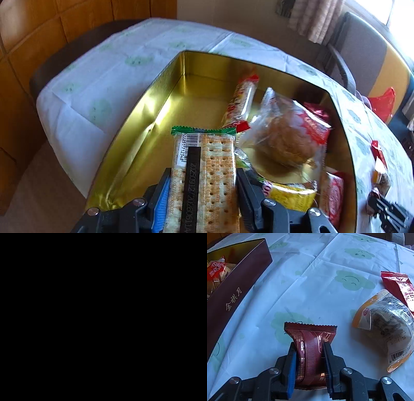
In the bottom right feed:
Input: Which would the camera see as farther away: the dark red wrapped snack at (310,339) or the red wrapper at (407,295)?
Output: The red wrapper is the farther one.
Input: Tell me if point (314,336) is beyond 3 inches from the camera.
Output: Yes
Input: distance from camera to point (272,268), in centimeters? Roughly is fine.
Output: Looks like 24 centimeters.
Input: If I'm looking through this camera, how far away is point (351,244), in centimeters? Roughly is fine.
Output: About 28 centimeters.
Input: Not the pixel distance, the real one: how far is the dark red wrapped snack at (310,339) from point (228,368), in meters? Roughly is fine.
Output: About 0.11 meters.
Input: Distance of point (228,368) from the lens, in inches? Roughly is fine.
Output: About 5 inches.
